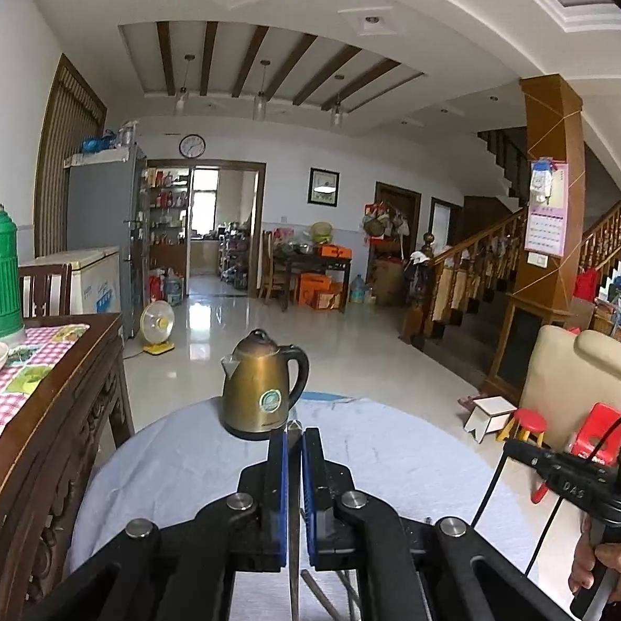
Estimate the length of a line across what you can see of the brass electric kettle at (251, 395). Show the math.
Actual span ≈ 21.4 cm
Edge pixels: (233, 434), (277, 345)
Apparent span = √((277 − 233)² + (434 − 345)²) = 99 px
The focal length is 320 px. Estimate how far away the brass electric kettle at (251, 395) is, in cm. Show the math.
Distance from the camera = focal length × actual span ÷ apparent span = 320 × 21.4 ÷ 99 = 69.2 cm
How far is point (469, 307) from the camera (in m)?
3.097
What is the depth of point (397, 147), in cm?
406.4
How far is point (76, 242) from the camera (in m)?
2.181
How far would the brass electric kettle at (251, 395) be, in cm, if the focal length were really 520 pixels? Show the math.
Distance from the camera = focal length × actual span ÷ apparent span = 520 × 21.4 ÷ 99 = 112.4 cm
